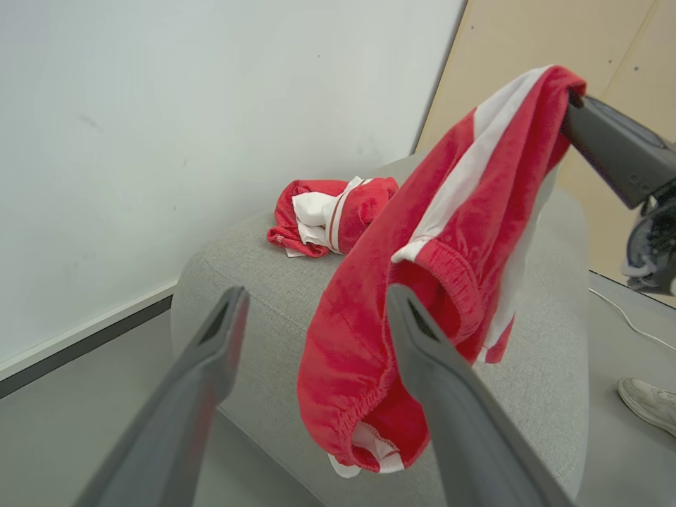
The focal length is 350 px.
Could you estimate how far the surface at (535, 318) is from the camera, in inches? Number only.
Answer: 18.6
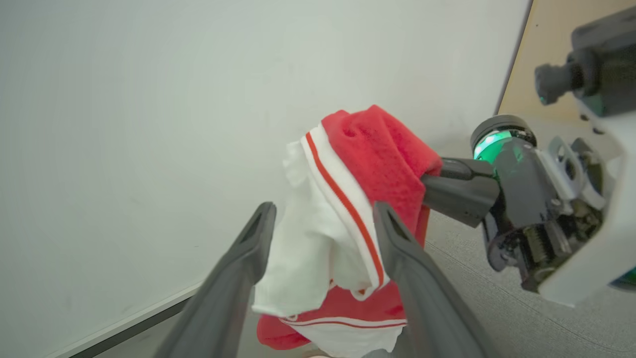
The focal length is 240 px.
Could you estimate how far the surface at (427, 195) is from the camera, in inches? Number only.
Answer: 6.2
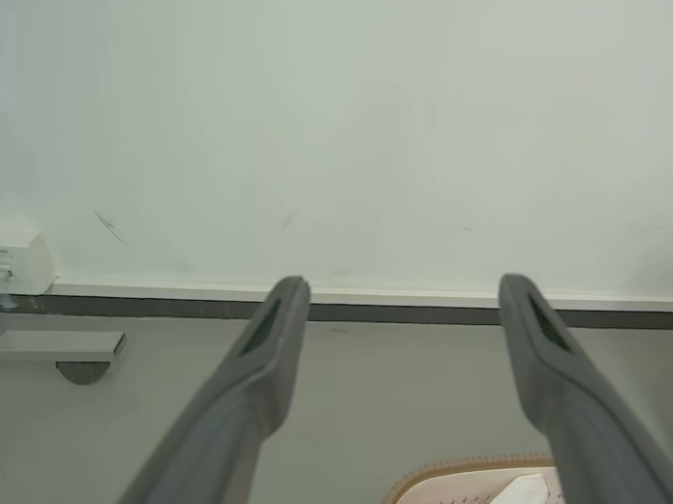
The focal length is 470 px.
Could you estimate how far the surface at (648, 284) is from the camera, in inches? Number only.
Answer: 30.1
